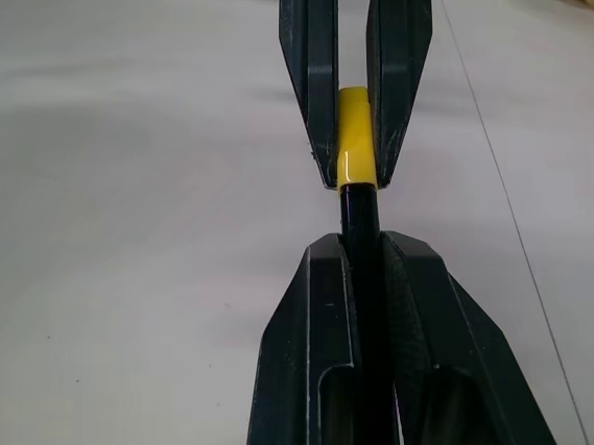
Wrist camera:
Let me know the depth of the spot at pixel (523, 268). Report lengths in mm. 258 millimetres
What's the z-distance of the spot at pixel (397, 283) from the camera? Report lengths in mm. 76 millimetres
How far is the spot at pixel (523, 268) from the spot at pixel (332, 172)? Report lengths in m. 0.210 metres
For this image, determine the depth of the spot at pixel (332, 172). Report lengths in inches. 4.0 inches
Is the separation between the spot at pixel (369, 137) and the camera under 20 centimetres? yes
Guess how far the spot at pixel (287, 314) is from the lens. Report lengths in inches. 2.8 inches
